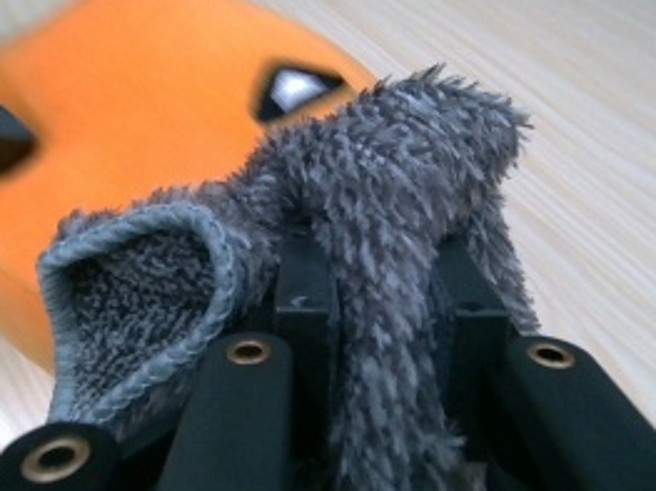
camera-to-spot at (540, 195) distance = 250 mm
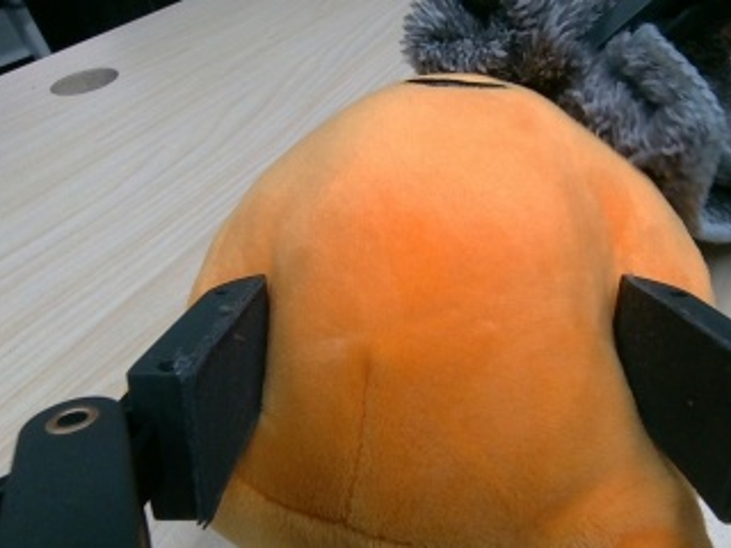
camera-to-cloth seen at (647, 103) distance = 121 mm
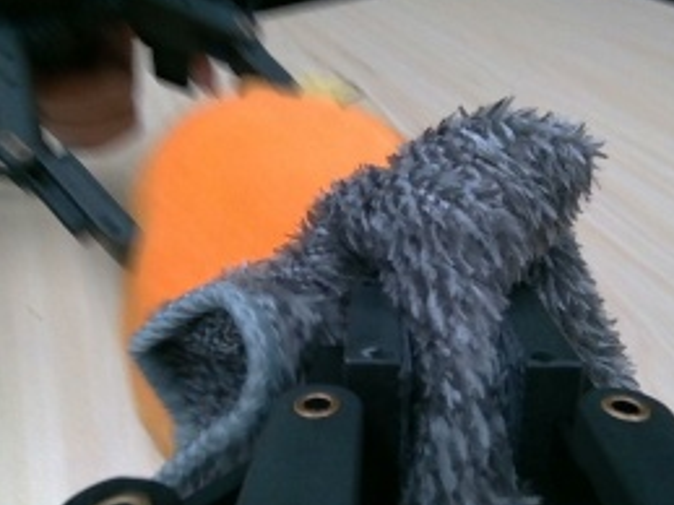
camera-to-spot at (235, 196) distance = 136 mm
